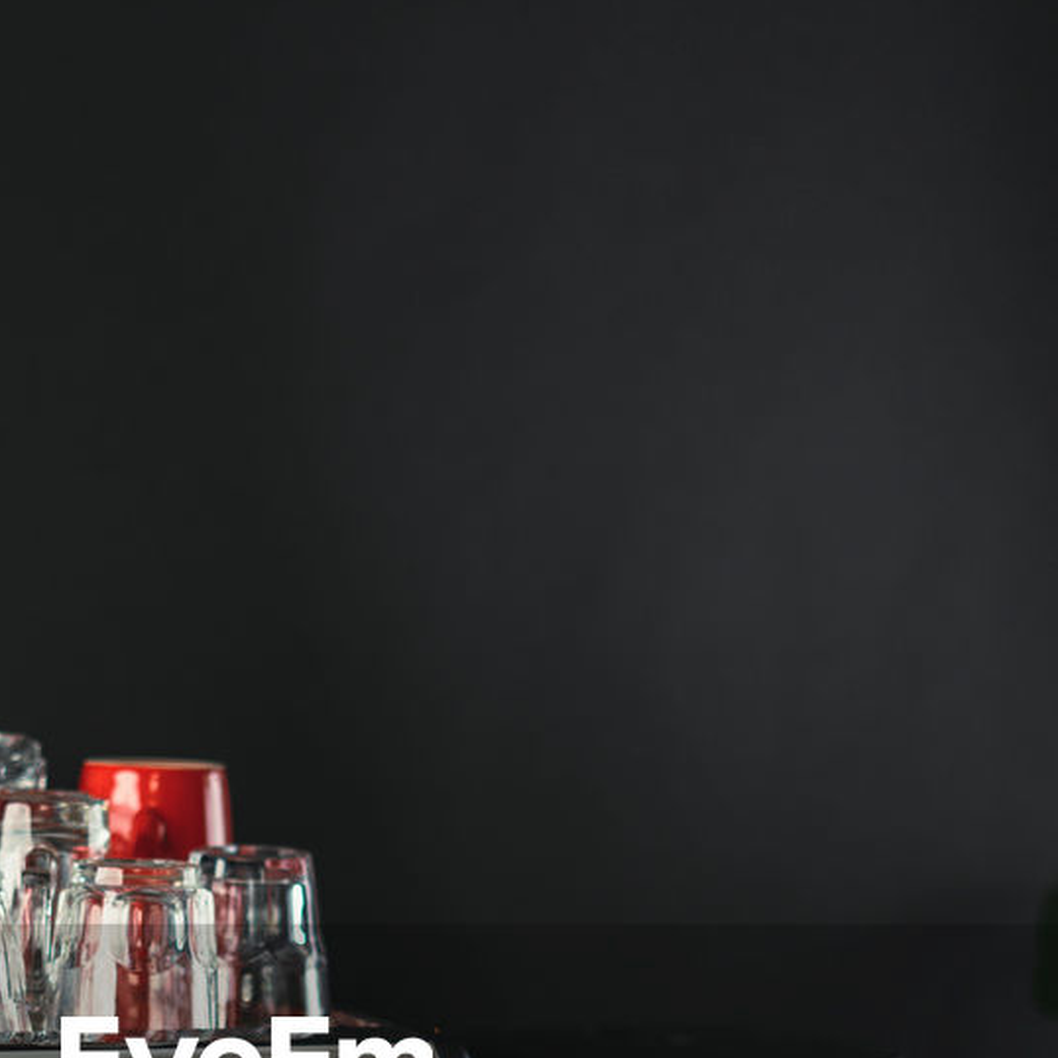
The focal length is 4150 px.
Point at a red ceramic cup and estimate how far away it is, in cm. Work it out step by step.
Position in the image: (160, 807)
Edge pixels: (81, 789), (231, 821)
Span in the image = √((231 − 81)² + (821 − 789)²) = 153 px
True span ≈ 6.2 cm
Depth = focal length × true span / span in the image = 4150 × 6.2 / 153 = 168.2 cm
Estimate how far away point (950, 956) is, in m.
2.169
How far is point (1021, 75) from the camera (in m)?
2.119
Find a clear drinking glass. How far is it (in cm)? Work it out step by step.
Position in the image: (36, 870)
Edge pixels: (34, 1031), (38, 791)
Span in the image = √((38 − 34)² + (1031 − 791)²) = 240 px
True span ≈ 9.2 cm
Depth = focal length × true span / span in the image = 4150 × 9.2 / 240 = 159.1 cm
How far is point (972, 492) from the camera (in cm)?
214.8
